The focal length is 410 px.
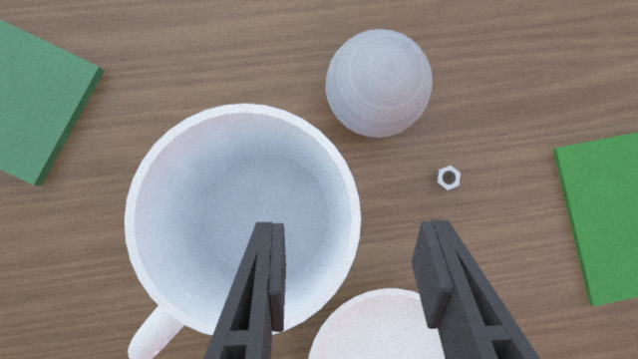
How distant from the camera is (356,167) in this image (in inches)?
9.71

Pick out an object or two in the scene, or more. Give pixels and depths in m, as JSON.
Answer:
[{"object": "mug", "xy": [219, 208], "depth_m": 0.236}, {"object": "ball", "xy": [379, 83], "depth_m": 0.194}, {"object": "tile", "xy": [38, 101], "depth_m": 0.232}, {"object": "nut", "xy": [454, 178], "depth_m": 0.246}]

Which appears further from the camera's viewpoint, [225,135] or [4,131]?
[4,131]

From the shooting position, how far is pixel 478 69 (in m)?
0.256

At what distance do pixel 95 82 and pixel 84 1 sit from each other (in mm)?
52

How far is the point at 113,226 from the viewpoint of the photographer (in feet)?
0.775

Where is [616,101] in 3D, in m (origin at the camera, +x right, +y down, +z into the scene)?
(0.188, -0.050, 0.259)

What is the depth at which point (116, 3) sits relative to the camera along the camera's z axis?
0.247 metres

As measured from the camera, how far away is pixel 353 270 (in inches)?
9.51

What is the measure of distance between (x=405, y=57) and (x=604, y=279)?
0.599 ft

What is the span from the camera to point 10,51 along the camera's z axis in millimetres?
234

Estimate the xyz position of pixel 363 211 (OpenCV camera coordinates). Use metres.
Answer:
(0.027, 0.019, 0.245)

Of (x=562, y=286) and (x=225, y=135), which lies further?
(x=562, y=286)

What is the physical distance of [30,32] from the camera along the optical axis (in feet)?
0.796

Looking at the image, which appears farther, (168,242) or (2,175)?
(2,175)

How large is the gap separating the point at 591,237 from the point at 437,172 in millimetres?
102

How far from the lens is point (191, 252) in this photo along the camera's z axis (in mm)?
193

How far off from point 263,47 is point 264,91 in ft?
0.090
